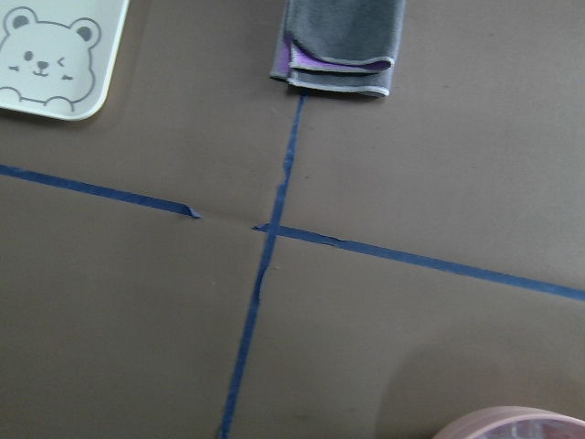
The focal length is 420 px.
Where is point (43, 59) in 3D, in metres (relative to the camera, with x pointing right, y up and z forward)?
(-0.256, 0.162, 0.431)

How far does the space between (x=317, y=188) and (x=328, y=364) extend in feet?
0.57

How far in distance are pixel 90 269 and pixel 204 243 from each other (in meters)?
0.12

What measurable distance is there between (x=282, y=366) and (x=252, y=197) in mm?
168

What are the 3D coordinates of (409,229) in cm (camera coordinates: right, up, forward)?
(11.5, -1.1, 42.2)

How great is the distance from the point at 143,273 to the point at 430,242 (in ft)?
0.94

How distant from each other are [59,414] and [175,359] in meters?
0.12

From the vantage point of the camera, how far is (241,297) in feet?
1.36

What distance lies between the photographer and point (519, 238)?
1.383 feet

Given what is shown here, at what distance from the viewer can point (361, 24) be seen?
42.3cm

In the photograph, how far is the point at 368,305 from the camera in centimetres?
41.6

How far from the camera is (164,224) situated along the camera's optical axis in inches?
16.57

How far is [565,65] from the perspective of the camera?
0.43 m

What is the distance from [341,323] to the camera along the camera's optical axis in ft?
1.36

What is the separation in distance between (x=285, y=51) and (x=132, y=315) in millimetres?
304

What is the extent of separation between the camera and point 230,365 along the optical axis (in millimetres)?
411

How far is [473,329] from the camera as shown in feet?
1.36

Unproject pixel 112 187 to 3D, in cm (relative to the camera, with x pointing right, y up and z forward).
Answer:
(-18.1, 3.0, 42.3)

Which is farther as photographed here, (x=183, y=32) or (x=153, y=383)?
(x=183, y=32)
